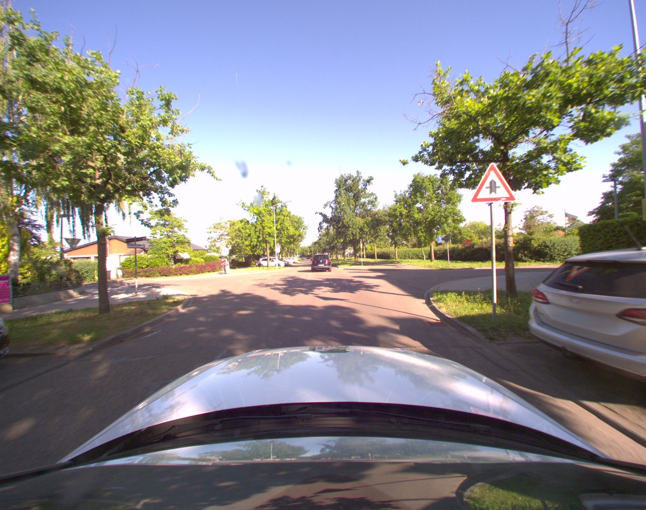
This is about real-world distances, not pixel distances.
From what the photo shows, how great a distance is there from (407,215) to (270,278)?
59.6ft

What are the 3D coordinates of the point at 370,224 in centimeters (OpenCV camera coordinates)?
(609, -383, 3096)

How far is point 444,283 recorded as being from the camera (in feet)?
37.6

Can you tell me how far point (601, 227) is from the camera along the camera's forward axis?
8296 mm

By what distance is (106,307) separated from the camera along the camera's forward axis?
8.66 meters

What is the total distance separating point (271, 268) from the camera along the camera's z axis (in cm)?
3320

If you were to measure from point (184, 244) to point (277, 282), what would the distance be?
2121 cm

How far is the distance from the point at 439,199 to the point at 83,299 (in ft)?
99.5

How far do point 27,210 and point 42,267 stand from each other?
5293mm

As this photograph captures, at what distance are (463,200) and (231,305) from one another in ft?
87.0

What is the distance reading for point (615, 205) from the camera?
2100 centimetres

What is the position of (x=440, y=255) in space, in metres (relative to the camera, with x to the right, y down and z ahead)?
(18.83, 0.00, 39.03)

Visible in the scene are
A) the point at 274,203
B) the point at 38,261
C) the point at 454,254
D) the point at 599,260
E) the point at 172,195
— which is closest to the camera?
the point at 599,260

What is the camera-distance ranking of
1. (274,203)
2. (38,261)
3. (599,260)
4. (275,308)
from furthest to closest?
(274,203) → (38,261) → (275,308) → (599,260)

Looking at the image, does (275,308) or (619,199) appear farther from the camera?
(619,199)

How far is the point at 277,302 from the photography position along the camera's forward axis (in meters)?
8.00

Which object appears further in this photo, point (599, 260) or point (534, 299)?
point (534, 299)

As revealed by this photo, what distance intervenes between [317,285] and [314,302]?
408 cm

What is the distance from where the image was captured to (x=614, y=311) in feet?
7.77

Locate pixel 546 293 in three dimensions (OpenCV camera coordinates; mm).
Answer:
(2789, 469, 3042)

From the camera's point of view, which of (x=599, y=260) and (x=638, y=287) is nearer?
(x=638, y=287)

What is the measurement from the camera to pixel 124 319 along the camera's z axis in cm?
646

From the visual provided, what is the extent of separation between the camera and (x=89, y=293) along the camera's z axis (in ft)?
42.3
